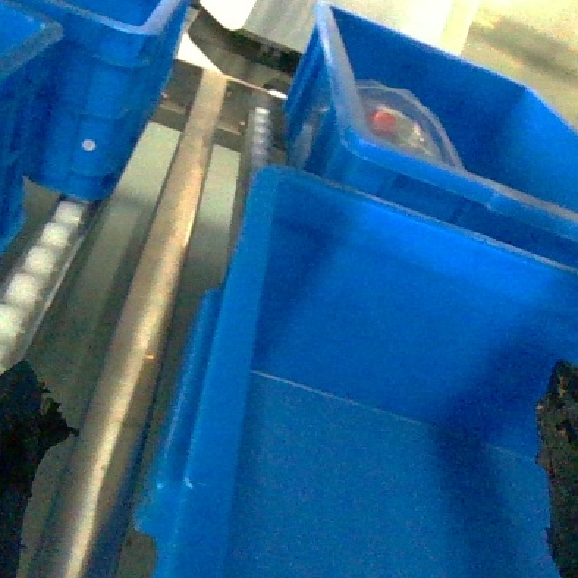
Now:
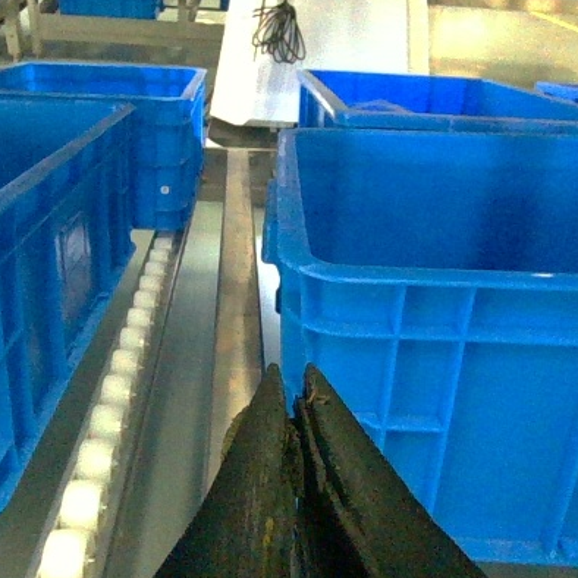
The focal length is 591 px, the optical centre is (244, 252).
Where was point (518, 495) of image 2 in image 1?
out of view
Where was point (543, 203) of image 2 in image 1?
[569, 356]
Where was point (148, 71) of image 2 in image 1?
out of view
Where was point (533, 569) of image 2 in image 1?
out of view
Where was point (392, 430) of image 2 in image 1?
out of view
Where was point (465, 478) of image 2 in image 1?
out of view
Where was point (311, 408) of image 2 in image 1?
on the gripper
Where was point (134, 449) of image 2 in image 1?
out of view
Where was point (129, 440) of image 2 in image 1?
out of view
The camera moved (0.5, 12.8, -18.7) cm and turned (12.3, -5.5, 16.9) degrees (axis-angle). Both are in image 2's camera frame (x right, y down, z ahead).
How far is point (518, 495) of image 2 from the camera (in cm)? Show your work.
In image 1: out of view, so can't triangulate
Estimated depth ≈ 28.0 cm
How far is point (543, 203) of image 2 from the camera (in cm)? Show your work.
In image 1: (569, 356)
Lens distortion: small
With the camera's turn undone = (569, 356) rotated by (-12.3, 5.5, -16.9) degrees = (703, 381)
Disparity in y = 381 − 203 = 178 px
Pixels from centre = 381 − 252 = 129 px
Depth = (focal length × move down − pixels from centre × move ahead) ÷ disparity = (591 × 12.8 − 129 × (-18.7)) ÷ 178 = (7564.8 − (-2412.3)) ÷ 178 = 9977.1 ÷ 178 = 56.1 cm
